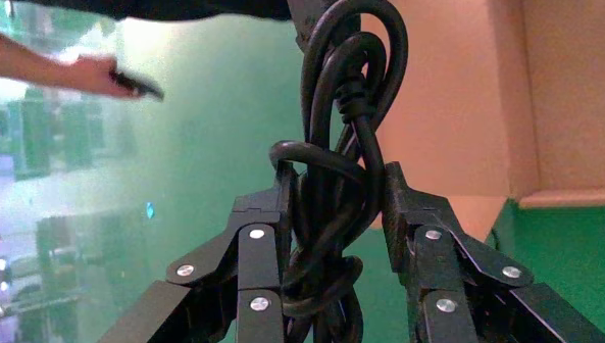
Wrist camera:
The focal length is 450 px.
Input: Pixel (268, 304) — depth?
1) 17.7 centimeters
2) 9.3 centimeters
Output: 2)
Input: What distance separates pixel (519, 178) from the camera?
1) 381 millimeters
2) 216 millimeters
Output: 1)
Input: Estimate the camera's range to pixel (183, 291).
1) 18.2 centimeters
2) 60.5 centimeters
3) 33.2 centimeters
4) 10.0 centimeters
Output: 4)
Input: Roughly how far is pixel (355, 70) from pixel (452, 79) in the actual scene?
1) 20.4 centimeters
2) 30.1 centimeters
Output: 2)
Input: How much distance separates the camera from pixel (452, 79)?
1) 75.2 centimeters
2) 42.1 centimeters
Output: 2)
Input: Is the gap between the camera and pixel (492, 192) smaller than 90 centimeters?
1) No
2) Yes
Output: 2)
